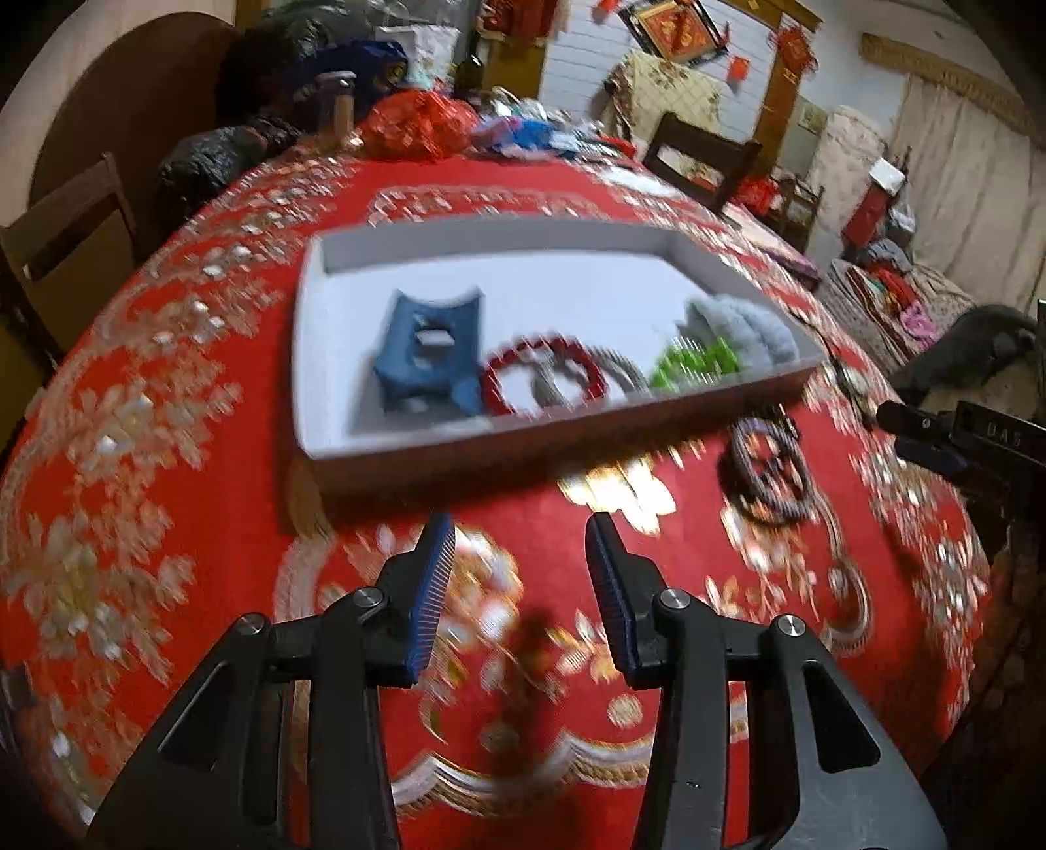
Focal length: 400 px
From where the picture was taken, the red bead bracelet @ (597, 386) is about 21 centimetres away.
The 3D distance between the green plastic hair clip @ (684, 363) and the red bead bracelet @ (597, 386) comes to 6 centimetres.
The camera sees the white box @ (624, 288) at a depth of 30 centimetres.
